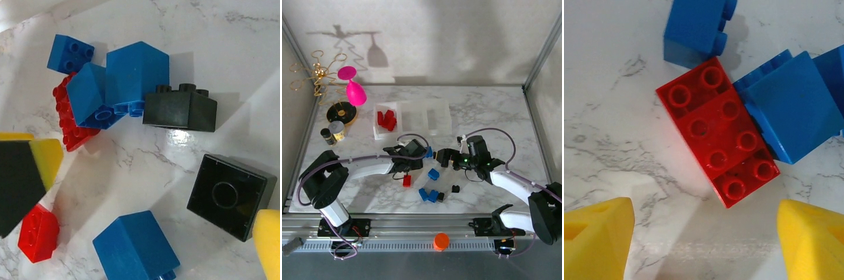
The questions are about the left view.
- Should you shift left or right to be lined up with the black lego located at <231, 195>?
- Right
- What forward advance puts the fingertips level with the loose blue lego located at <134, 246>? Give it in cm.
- 3.9 cm
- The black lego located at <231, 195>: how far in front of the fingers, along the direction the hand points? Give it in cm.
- 3.3 cm
